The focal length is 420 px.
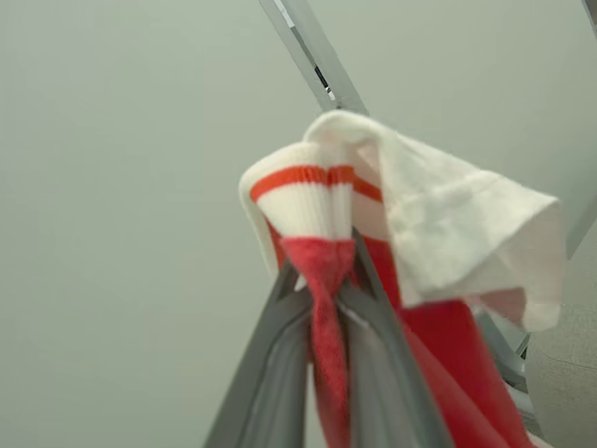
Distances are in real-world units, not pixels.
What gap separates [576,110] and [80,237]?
121.7 centimetres

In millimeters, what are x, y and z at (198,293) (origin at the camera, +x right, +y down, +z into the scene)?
(-141, 98, 606)

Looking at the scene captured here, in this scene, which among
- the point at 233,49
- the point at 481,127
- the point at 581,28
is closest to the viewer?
the point at 233,49

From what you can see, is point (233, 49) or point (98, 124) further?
point (233, 49)

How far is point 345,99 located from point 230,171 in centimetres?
26.3

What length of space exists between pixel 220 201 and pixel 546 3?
3.397 ft

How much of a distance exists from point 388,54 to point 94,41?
516 mm

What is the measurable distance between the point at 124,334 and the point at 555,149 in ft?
3.474

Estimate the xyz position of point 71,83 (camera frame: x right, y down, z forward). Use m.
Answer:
(-0.291, -0.182, 0.541)

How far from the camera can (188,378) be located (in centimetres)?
59.0

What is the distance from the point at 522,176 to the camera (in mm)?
964

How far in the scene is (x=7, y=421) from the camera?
1.601 ft

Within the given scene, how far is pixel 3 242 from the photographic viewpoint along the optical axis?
1.632 feet

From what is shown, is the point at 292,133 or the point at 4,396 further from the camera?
the point at 292,133

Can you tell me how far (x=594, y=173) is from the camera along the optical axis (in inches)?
43.89

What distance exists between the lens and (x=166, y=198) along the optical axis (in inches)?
23.36

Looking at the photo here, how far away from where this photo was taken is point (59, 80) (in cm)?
53.4

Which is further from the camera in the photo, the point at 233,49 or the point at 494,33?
the point at 494,33

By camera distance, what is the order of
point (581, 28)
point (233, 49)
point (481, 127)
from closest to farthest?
1. point (233, 49)
2. point (481, 127)
3. point (581, 28)

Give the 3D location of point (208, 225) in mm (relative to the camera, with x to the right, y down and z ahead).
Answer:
(-130, 1, 620)

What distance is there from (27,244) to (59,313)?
0.092m

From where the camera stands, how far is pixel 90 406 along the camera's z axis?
53.1cm

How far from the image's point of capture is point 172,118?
0.604m
